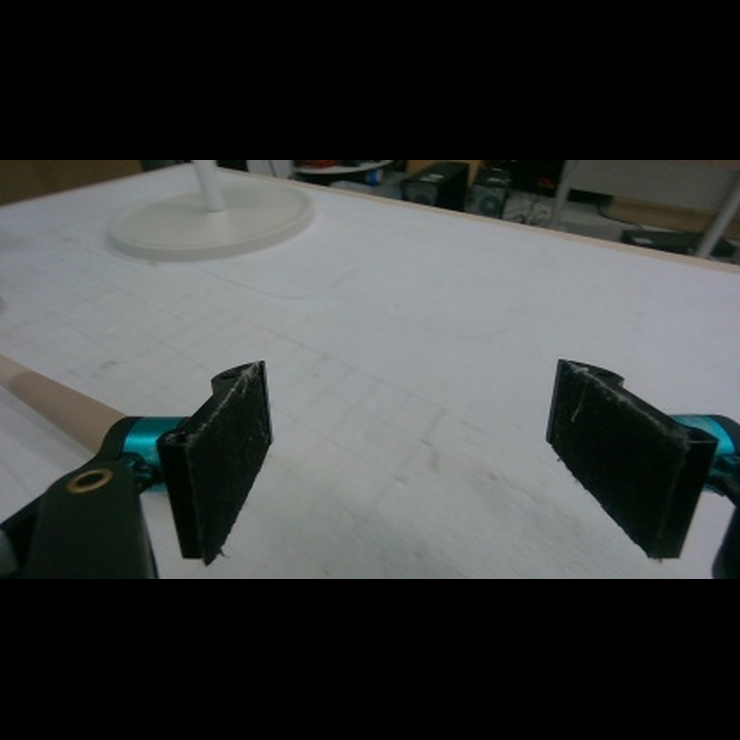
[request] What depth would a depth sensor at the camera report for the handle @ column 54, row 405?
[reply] approximately 19.1 cm
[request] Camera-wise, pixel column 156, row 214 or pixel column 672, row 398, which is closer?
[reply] pixel column 672, row 398
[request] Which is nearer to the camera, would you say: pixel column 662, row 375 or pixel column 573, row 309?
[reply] pixel column 662, row 375
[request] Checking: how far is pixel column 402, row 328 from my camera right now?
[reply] approximately 25.0 cm
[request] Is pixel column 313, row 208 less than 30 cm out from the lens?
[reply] nope
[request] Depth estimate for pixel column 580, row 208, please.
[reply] approximately 229.7 cm
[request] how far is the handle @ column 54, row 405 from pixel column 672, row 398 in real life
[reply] approximately 31.9 cm
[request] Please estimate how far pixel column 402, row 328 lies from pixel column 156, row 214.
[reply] approximately 32.1 cm
